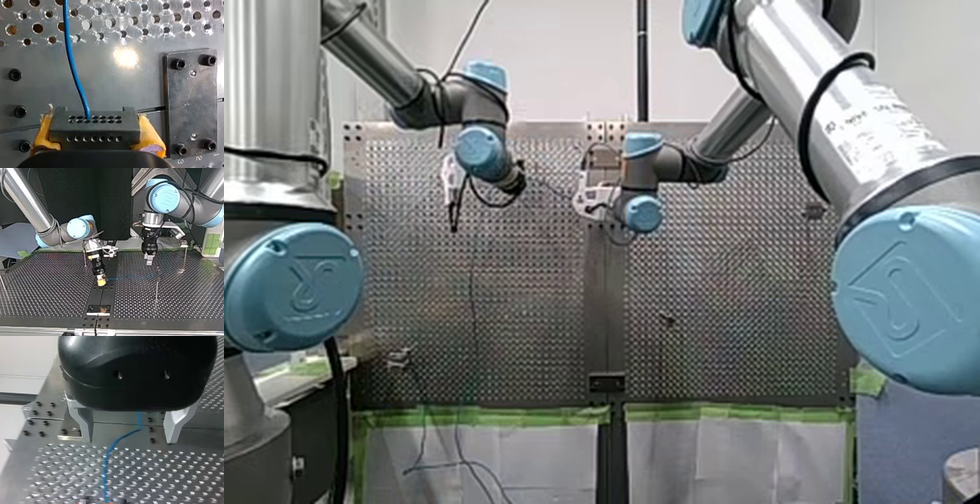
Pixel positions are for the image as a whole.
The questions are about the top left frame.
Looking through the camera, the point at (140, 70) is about 9.0 inches away.
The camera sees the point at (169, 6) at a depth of 8.9 inches.
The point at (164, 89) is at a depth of 9.3 inches.
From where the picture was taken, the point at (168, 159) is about 9.7 inches away.
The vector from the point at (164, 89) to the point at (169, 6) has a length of 2.9 inches.
